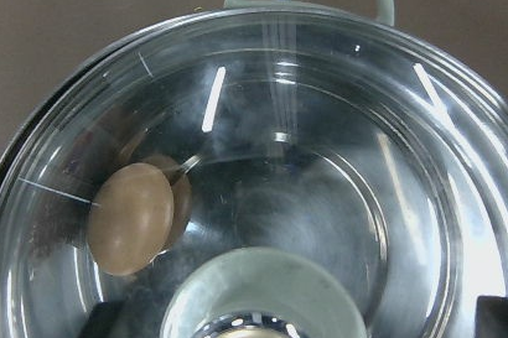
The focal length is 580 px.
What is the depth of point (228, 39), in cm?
24.1
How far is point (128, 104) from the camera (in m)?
0.262
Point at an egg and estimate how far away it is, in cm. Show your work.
Location: (131, 214)
Endpoints: (114, 274), (147, 164)
Size in pixels = sqrt((147 - 114)^2 + (274 - 164)^2) = 115 px
True size ≈ 5.7 cm
Distance = focal length * true size / size in pixels = 580 * 5.7 / 115 = 28.7 cm
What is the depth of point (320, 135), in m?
0.306
